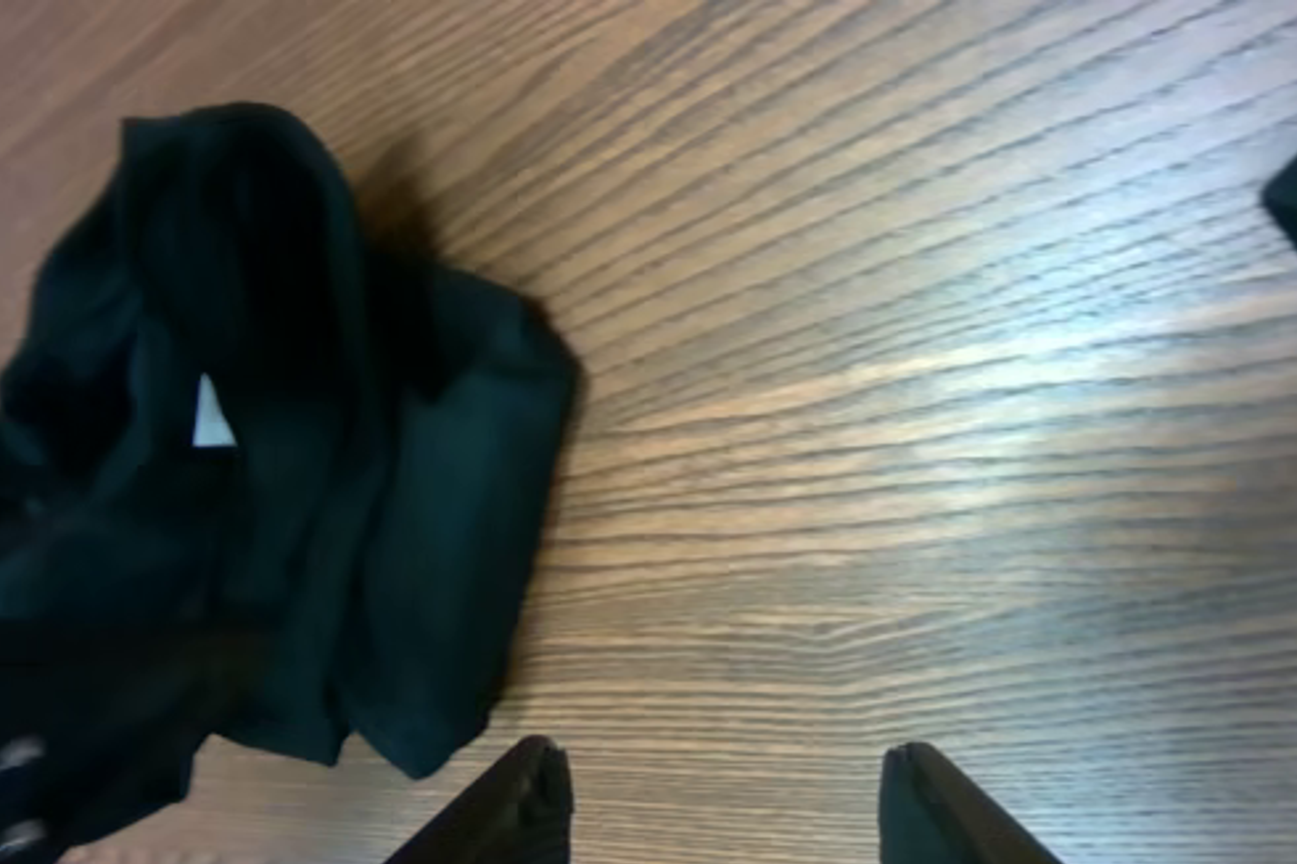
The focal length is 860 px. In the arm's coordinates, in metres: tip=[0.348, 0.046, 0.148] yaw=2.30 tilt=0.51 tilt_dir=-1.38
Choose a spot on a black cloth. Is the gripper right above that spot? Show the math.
Black cloth: at (344, 529)
Where the gripper would land: (976, 511)
Offset right in the picture ≈ -0.197 m
Offset up in the picture ≈ -0.018 m
Picture right, in the arm's axes = (cos(yaw), sin(yaw)) = (cos(2.30), sin(2.30)) = (-0.666, 0.746)
Picture up, in the arm's axes = (-sin(yaw), cos(yaw)) = (-0.746, -0.666)
Move = offset right × picture right + offset up × picture up = -0.197 × (-0.666, 0.746) + (-0.018) × (-0.746, -0.666) = (0.145, -0.135) m
New position = tip + move = (0.348, 0.046) + (0.145, -0.135) = (0.493, -0.089) m
Length of the move = √(0.145² + (-0.135)²) = 0.198 m
Lined up (within 0.02 m)? 0.198 ≥ 0.02, so no
